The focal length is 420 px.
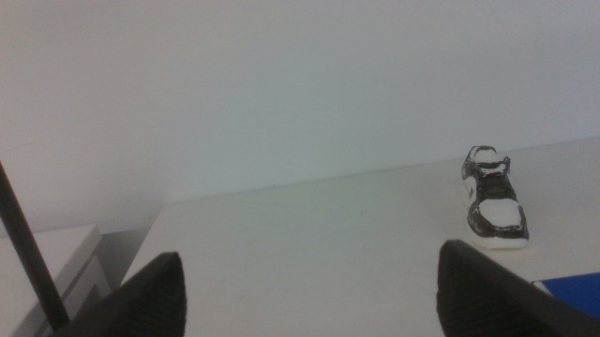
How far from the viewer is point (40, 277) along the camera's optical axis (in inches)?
16.63

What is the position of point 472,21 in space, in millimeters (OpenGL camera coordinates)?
(241, 205, -596)

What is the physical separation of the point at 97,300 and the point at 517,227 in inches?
21.66

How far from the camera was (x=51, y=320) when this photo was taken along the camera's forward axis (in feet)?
1.437

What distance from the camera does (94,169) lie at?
2.123ft

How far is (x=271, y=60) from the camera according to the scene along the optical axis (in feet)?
1.975

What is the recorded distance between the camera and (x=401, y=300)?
1.280ft

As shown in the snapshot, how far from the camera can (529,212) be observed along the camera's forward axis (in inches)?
20.06

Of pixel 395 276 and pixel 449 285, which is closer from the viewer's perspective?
pixel 449 285

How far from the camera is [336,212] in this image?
1.871 feet

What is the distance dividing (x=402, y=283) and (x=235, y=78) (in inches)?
14.35

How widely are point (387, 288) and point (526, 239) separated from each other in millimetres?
154

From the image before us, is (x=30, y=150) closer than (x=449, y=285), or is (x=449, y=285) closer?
(x=449, y=285)

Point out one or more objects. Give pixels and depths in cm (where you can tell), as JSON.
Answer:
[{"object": "black cable", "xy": [22, 244]}, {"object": "shoe", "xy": [495, 191], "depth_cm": 44.8}, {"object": "white cabinet", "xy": [56, 262], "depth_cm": 54.8}, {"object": "mat", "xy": [572, 290], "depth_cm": 37.2}]

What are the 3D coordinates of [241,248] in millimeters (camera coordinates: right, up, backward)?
(-71, -97, -518)

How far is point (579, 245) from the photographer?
1.426ft

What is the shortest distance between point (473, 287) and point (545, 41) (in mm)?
637

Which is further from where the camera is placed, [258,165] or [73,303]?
[258,165]
